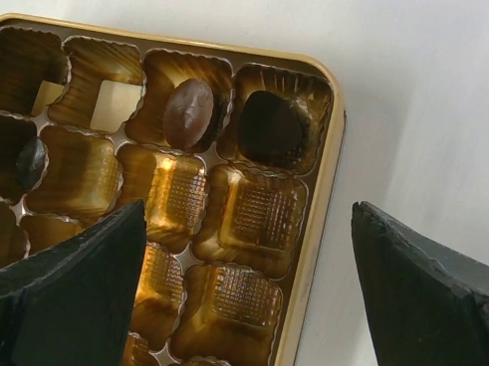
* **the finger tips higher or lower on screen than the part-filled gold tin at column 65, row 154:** Lower.
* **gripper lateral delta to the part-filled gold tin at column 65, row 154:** Left by 9.1 centimeters.
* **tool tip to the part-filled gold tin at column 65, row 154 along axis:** 5.5 centimeters.
